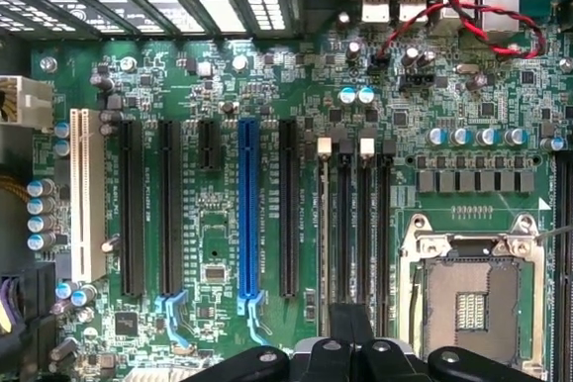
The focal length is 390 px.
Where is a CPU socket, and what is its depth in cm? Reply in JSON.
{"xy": [474, 296], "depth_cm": 20.4}
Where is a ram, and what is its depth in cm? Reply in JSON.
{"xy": [324, 233], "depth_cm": 20.3}
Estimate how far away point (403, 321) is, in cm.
20.4
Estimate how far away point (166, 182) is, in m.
0.199
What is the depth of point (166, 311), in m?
0.190
